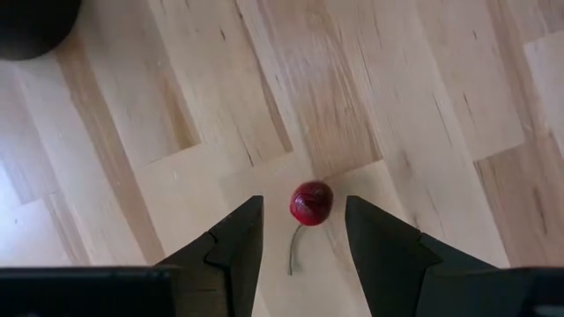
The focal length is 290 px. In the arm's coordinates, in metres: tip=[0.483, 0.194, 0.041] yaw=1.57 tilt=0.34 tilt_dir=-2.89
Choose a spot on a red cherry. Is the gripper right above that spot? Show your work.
Red cherry: at (310, 202)
Going straight down, the gripper lands at: (310, 199)
Error right in the picture: about 0.000 m
Error up in the picture: about -0.001 m
Picture right, in the arm's axes = (cos(yaw), sin(yaw)) = (cos(1.57), sin(1.57)) = (0.001, 1.000)
Picture up, in the arm's axes = (-sin(yaw), cos(yaw)) = (-1.000, 0.001)
Move = error right * picture right + error up * picture up = 0.000 * (0.001, 1.000) + (-0.001) * (-1.000, 0.001) = (0.001, 0.000) m
Target = tip + move = (0.483, 0.194) + (0.001, 0.000) = (0.484, 0.194) m
Length of the move = sqrt(0.001^2 + 0.000^2) = 0.001 m
Lined up (within 0.02 m)? 0.001 < 0.02, so yes
